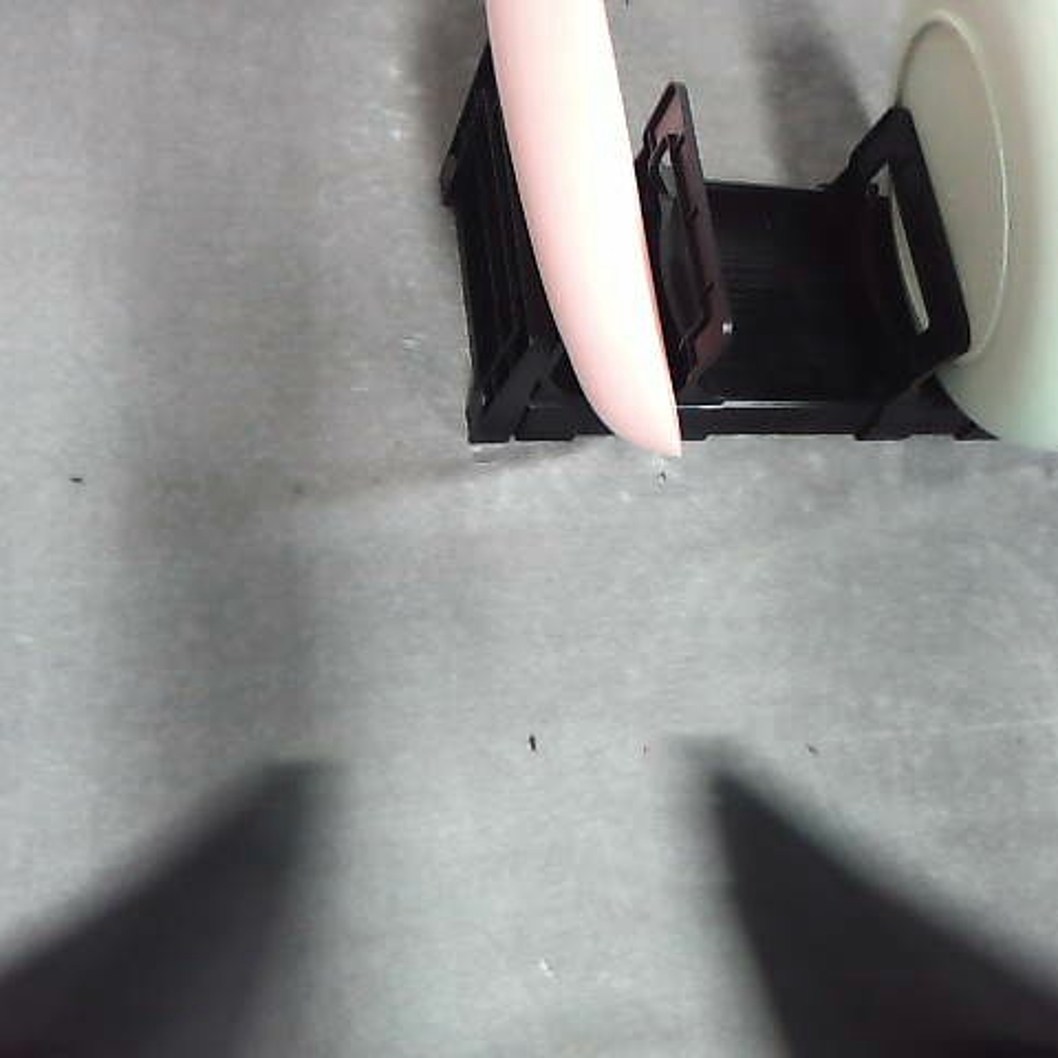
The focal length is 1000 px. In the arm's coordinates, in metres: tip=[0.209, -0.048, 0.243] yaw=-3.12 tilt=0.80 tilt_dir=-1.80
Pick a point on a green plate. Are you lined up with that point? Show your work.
Green plate: pixel (1043, 210)
Where the gripper would land, going straight down: (338, 894)
Gap right in the image: about 0.178 m
Gap up in the image: about 0.180 m
Image right, in the arm's axes = (cos(yaw), sin(yaw)) = (cos(-3.12), sin(-3.12)) = (-1.000, -0.022)
Image up, in the arm's axes = (-sin(yaw), cos(yaw)) = (0.022, -1.000)
Move = gap right * image right + gap up * image up = 0.178 * (-1.000, -0.022) + 0.180 * (0.022, -1.000) = (-0.174, -0.184) m
Target = tip + move = (0.209, -0.048) + (-0.174, -0.184) = (0.035, -0.232) m
Length of the move = sqrt((-0.174)^2 + (-0.184)^2) = 0.253 m
Lined up (within 0.02 m)? 0.253 >= 0.02, so no
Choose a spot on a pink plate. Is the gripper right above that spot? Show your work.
Pink plate: pixel (580, 210)
Where the gripper would land, going straight down: (338, 894)
Gap right in the image: about 0.035 m
Gap up in the image: about 0.148 m
Image right, in the arm's axes = (cos(yaw), sin(yaw)) = (cos(-3.12), sin(-3.12)) = (-1.000, -0.022)
Image up, in the arm's axes = (-sin(yaw), cos(yaw)) = (0.022, -1.000)
Move = gap right * image right + gap up * image up = 0.035 * (-1.000, -0.022) + 0.148 * (0.022, -1.000) = (-0.032, -0.149) m
Target = tip + move = (0.209, -0.048) + (-0.032, -0.149) = (0.177, -0.197) m
Length of the move = sqrt((-0.032)^2 + (-0.149)^2) = 0.152 m
Lined up (within 0.02 m)? 0.152 >= 0.02, so no
